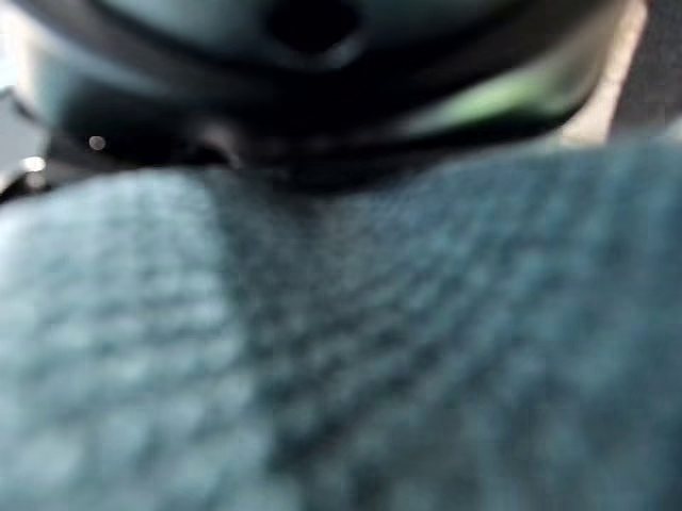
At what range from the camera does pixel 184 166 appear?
0.06 meters

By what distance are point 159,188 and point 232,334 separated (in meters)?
0.02

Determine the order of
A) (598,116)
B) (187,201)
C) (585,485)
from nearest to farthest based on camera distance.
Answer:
(585,485) → (187,201) → (598,116)

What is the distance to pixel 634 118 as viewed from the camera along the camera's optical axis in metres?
0.11

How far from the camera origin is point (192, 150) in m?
0.06

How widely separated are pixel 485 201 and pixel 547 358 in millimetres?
33

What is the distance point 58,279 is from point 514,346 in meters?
0.04

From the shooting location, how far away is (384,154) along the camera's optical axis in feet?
0.20

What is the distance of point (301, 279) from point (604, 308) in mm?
46

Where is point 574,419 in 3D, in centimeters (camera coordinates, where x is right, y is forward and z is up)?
(1.4, 1.9, -0.9)

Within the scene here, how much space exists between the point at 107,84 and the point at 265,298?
0.137 ft

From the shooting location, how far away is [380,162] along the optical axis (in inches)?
2.49

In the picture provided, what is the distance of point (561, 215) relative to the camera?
0.03 meters

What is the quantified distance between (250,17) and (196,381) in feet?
0.14

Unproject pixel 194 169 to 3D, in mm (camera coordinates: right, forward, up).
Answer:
(-29, 63, 19)

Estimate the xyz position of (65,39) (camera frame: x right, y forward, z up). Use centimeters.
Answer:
(-3.2, 3.7, 2.7)

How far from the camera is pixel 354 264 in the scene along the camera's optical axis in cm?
6.5

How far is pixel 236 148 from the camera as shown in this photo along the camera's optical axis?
60 millimetres

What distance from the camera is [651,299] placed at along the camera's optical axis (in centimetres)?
2.1

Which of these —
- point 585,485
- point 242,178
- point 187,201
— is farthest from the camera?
point 242,178

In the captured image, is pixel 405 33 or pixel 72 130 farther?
pixel 72 130

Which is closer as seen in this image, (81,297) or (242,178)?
(81,297)

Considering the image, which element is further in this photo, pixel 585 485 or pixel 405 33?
pixel 405 33
